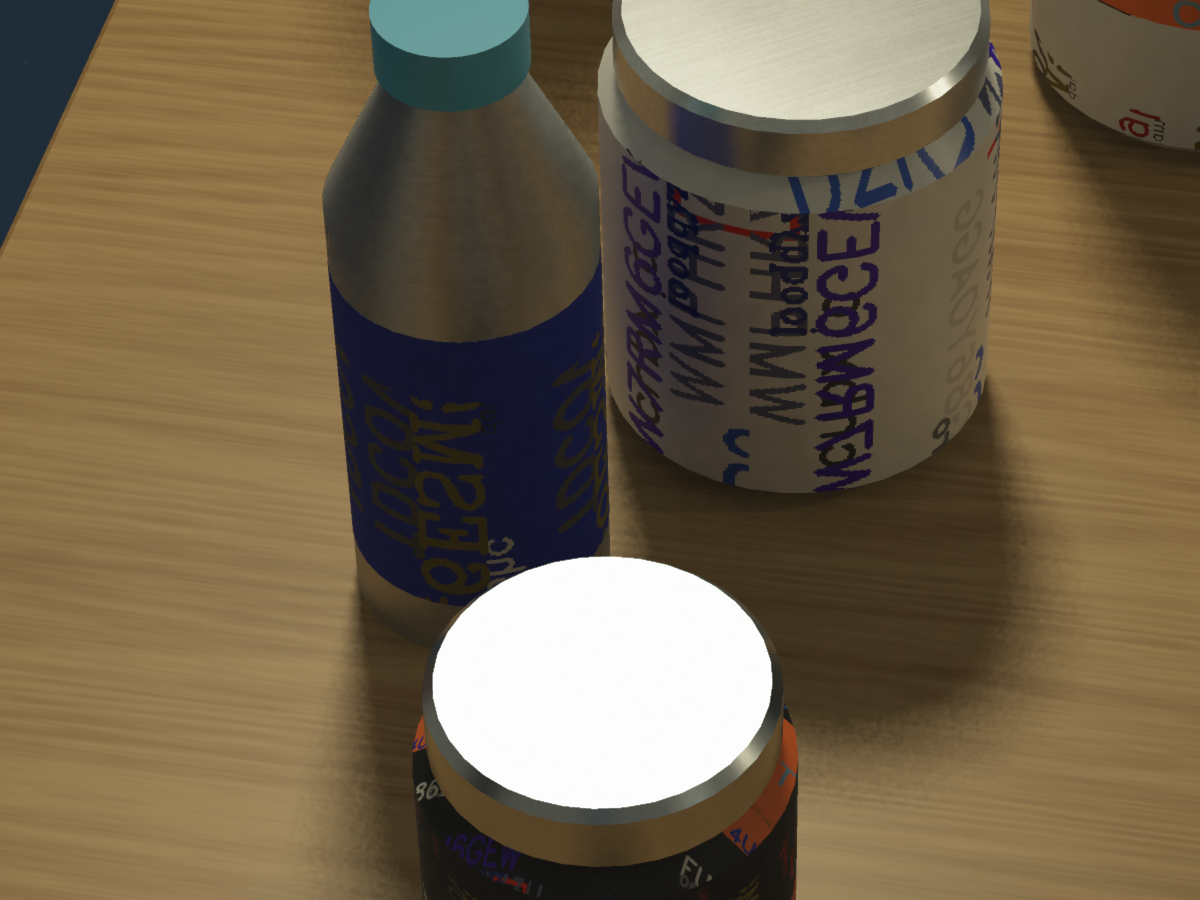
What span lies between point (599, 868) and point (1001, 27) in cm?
35.6

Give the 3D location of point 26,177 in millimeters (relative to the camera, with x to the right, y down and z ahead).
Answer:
(-318, -151, 2257)

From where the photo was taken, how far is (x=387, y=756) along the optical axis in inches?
32.66

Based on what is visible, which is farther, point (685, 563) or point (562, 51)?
point (562, 51)

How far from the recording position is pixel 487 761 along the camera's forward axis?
697 mm

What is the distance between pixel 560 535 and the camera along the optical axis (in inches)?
32.78

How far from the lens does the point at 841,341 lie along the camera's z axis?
842 millimetres

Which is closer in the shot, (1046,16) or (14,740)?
(14,740)

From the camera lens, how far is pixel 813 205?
2.680 feet

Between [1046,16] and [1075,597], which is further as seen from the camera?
[1046,16]

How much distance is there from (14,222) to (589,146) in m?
0.14

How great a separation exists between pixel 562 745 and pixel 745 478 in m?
0.18

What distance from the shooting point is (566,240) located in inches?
30.80

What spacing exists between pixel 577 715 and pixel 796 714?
13.9cm

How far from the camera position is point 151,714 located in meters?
0.84

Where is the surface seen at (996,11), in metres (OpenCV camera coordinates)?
(0.097, -0.107, 0.998)

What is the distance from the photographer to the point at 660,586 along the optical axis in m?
0.72
